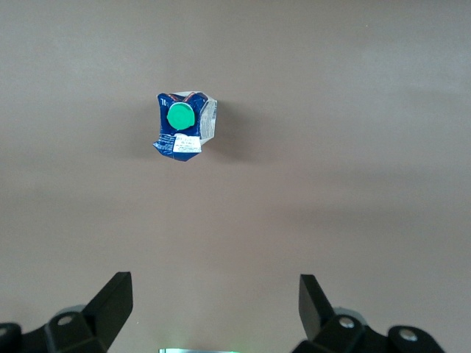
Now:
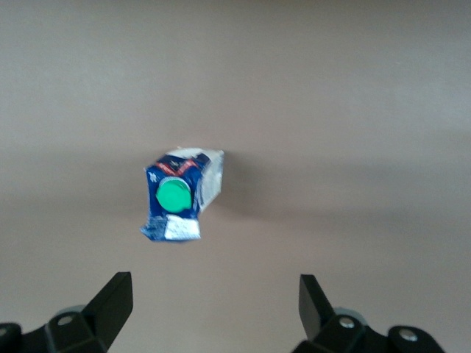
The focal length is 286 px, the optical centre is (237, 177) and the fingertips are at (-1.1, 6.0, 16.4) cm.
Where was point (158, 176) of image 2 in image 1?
[168, 102]
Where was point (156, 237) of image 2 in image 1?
[165, 150]
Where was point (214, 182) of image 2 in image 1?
[209, 125]
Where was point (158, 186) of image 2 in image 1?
[168, 109]
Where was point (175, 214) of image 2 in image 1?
[182, 132]
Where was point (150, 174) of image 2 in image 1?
[162, 100]
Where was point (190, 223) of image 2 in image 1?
[194, 139]
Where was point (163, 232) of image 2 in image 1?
[172, 147]
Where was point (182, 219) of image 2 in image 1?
[187, 136]
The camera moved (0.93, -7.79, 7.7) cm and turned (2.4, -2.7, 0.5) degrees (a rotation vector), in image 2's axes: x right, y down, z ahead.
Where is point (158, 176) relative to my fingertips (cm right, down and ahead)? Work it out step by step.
Same point in image 1: (168, 102)
Lens distortion: small
Corrected for the turn = (168, 102) rotated by (-2.4, 2.7, -0.5) degrees = (182, 116)
Parallax in y = 116 - 176 = -60 px
Pixels from centre = 116 - 177 = -61 px
Depth = (focal length · move down - pixels from centre · move ahead) / parallax = (286 · (-7.79) - (-61) · 7.7) / (-60) = (-2227.94 - (-469.7)) / (-60) = -1758.24 / (-60) = 29.3 cm
Right of the camera = (x - centre x) · depth / focal length = (158 - 237) · 29.3 / 286 = -8.1 cm
Down from the camera = (y - centre y) · depth / focal length = (176 - 177) · 29.3 / 286 = -0.1 cm
Offset = (right, down, depth) - fingertips = (-8.1, -0.1, 29.3) - (-1.1, 6.0, 16.4) = (-7.0, -6.1, 12.9) cm
Would the fingertips close on that exact spot? no
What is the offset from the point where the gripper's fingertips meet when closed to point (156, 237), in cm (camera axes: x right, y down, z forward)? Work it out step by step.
Same point in image 1: (165, 150)
Lens distortion: small
Corrected for the turn = (165, 150) rotated by (-2.4, 2.7, -0.5) degrees = (179, 163)
Parallax in y = 163 - 237 = -74 px
Pixels from centre = 163 - 177 = -14 px
Depth = (focal length · move down - pixels from centre · move ahead) / parallax = (286 · (-7.79) - (-14) · 7.7) / (-74) = (-2227.94 - (-107.8)) / (-74) = -2120.14 / (-74) = 28.7 cm
Right of the camera = (x - centre x) · depth / focal length = (156 - 237) · 28.7 / 286 = -8.1 cm
Down from the camera = (y - centre y) · depth / focal length = (237 - 177) · 28.7 / 286 = 6.0 cm
Offset = (right, down, depth) - fingertips = (-8.1, 6.0, 28.7) - (-1.1, 6.0, 16.4) = (-7.0, 0.0, 12.3) cm
Would the fingertips close on that exact spot? no
